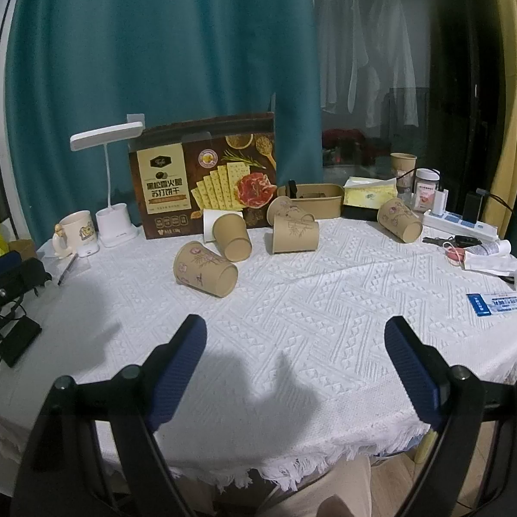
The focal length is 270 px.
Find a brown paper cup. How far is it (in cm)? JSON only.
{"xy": [197, 266], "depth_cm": 37.1}
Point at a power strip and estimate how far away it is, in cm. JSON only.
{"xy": [449, 222], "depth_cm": 52.9}
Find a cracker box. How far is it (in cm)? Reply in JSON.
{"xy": [214, 163], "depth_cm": 52.1}
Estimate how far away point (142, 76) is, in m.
0.472
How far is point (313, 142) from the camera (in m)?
0.625
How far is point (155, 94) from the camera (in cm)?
50.8
